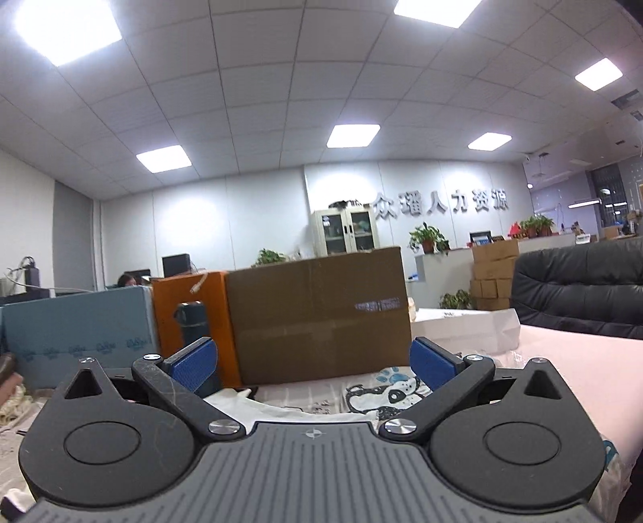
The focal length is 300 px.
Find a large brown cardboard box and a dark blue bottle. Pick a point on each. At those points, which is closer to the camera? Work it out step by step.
Large brown cardboard box: at (322, 314), depth ~ 68.3 cm
Dark blue bottle: at (193, 322), depth ~ 60.0 cm
Depths: 60.0 < 68.3
Closer to the camera: dark blue bottle
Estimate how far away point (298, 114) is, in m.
2.87
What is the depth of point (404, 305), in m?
0.66
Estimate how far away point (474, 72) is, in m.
2.12
